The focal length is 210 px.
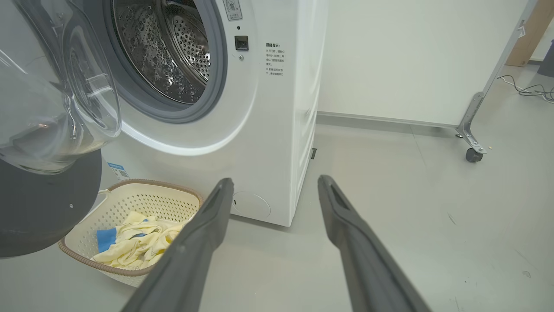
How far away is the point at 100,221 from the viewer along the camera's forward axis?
50.8 centimetres

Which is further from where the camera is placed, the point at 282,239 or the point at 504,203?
the point at 504,203

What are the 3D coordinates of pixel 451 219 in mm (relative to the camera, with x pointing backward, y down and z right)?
(-601, 181, 495)

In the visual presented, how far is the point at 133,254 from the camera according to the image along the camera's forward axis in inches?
19.14

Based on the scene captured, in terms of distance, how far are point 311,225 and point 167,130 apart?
1.442 feet

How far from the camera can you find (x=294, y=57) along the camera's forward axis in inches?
12.20

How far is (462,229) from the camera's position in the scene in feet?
1.878

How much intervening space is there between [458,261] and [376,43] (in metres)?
0.739

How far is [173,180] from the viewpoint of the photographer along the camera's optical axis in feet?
1.896

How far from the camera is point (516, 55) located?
176.7cm

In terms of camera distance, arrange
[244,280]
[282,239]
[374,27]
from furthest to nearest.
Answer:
[374,27] → [282,239] → [244,280]

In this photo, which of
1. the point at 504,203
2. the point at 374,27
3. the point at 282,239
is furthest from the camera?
the point at 374,27

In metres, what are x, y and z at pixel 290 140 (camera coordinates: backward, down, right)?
(-0.394, -0.027, 0.024)

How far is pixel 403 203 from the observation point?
653 millimetres

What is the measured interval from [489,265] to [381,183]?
326 millimetres

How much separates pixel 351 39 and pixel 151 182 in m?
0.827

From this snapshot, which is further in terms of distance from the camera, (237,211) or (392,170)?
(392,170)

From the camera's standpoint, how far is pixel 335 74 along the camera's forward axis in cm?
89.2

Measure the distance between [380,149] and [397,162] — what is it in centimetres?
9.1

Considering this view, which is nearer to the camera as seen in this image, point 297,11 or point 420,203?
point 297,11

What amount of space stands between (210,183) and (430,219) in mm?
612

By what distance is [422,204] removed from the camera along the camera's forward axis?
0.646 m

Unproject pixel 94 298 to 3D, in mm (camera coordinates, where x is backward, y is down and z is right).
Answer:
(-447, 313, -399)
